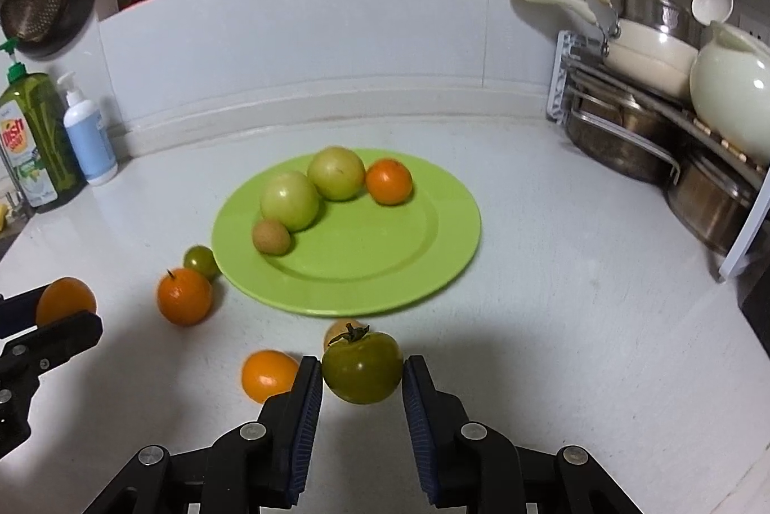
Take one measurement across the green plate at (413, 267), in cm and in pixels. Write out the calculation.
True size ≈ 21.0 cm
Opposite edges: (211, 248), (481, 220)
Size in the image = √((481 − 211)² + (248 − 220)²) = 271 px
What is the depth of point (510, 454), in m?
0.066
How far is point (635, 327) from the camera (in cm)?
20.0
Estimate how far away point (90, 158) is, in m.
0.370
